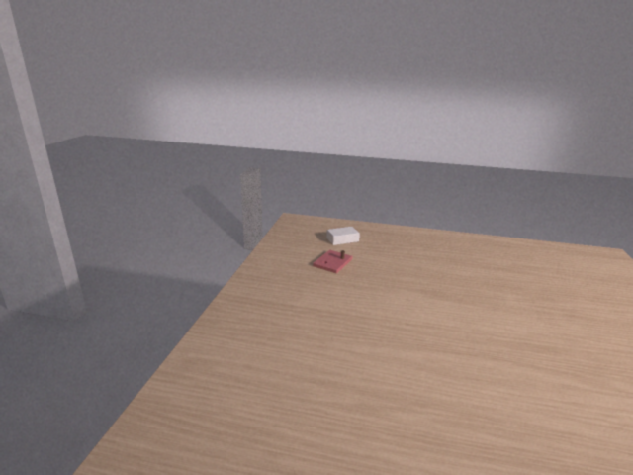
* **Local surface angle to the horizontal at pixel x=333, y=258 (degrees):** 0 degrees
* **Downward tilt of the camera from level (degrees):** 25 degrees
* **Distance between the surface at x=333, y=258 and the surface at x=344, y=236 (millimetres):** 101 mm
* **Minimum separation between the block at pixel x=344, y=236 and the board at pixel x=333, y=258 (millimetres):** 42 mm
